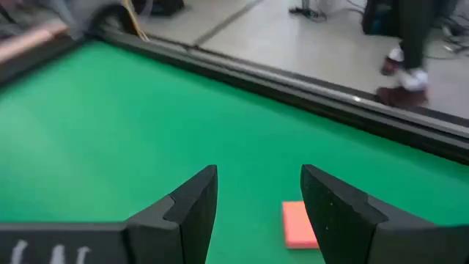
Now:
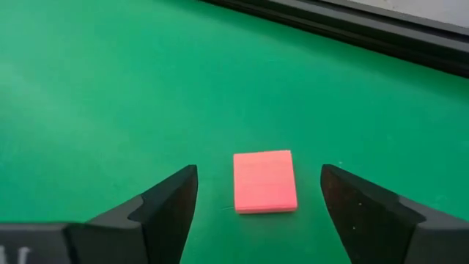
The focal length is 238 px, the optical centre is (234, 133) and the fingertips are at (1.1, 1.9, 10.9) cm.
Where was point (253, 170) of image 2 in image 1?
[296, 214]
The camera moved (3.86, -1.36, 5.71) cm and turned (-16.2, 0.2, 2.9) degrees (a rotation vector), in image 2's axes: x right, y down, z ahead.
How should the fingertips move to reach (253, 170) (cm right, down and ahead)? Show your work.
Match in image 1: (296, 214)
Lens distortion: small
Without the rotation = (296, 214) rotated by (16.2, -0.2, -2.9) degrees = (294, 141)
Parallax in x = 294 - 253 = 41 px
Pixels from centre = 294 - 234 = 60 px
Depth = (focal length · move right - pixels from centre · move ahead) / parallax = (238 · 3.86 - 60 · 5.71) / 41 = (918.68 - 342.6) / 41 = 576.08 / 41 = 14.1 cm
Right of the camera = (x - centre x) · depth / focal length = (253 - 234) · 14.1 / 238 = 1.1 cm
Down from the camera = (y - centre y) · depth / focal length = (170 - 133) · 14.1 / 238 = 2.2 cm
From the fingertips = (right, down, depth) - fingertips = (1.1, 2.2, 14.1) - (1.1, 1.9, 10.9) = (0.0, 0.3, 3.2) cm
If I closed now, would that point be between the fingertips? no
